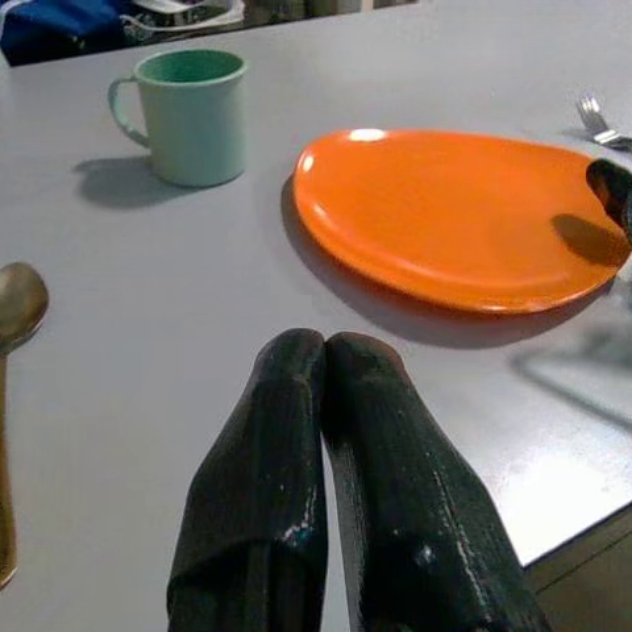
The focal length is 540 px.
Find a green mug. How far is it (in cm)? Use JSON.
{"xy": [192, 92], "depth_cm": 36.7}
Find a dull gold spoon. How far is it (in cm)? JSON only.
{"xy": [11, 308], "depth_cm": 29.4}
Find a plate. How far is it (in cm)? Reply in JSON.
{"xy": [470, 223], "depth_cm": 37.0}
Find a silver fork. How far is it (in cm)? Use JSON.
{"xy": [595, 124], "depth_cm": 47.0}
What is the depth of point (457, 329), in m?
0.295
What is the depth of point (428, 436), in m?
0.069
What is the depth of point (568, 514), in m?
0.217
